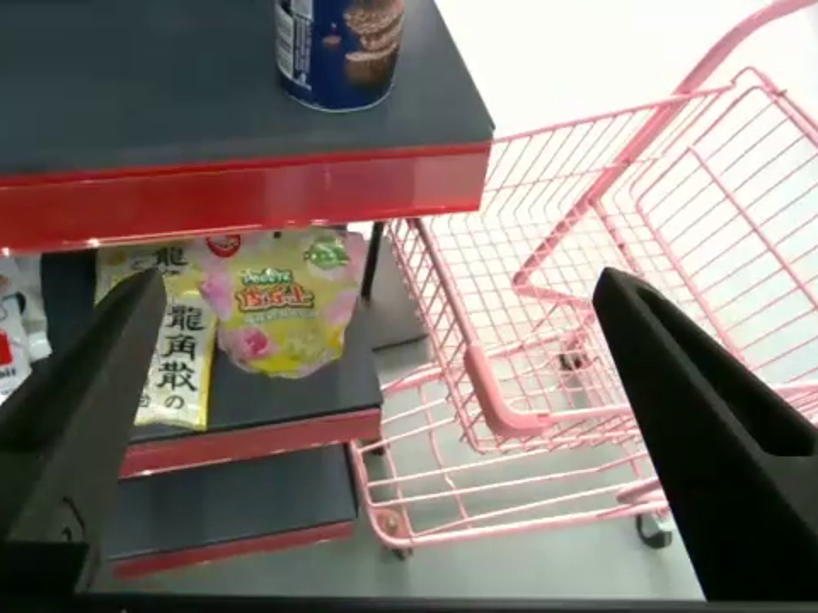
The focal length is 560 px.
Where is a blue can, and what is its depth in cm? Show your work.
Pixel: (339, 51)
Edges: (275, 56), (397, 56)
Apparent size = 397 - 275 = 122 px
Real size ≈ 6.2 cm
Depth = focal length · real size / apparent size = 560 · 6.2 / 122 = 28.5 cm
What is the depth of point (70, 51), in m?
0.311
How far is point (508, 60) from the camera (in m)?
1.974
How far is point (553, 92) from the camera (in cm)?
190.6
